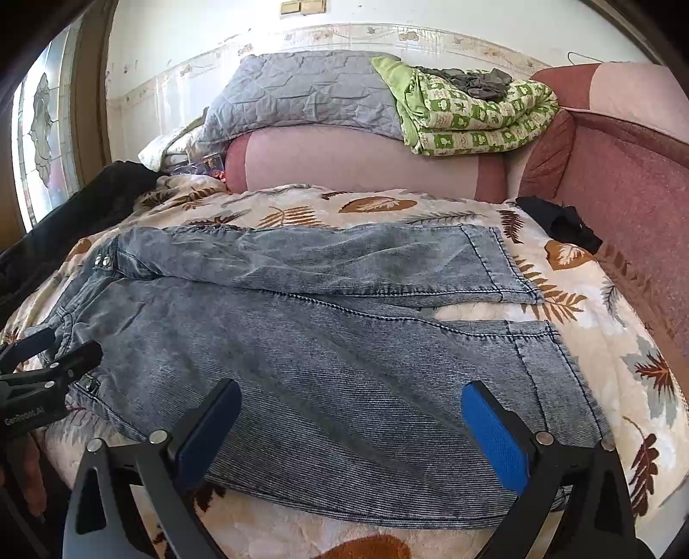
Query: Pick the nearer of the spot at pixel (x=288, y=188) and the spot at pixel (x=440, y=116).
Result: spot at pixel (x=440, y=116)
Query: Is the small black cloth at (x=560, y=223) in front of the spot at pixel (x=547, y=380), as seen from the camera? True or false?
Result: False
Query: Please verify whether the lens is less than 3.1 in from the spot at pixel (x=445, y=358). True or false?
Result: False
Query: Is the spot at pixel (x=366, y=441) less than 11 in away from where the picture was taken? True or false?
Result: True
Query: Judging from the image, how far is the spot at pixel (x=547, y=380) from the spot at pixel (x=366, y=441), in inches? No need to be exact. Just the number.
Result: 6
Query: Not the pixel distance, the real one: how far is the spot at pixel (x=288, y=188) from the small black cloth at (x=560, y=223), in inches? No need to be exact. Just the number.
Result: 24
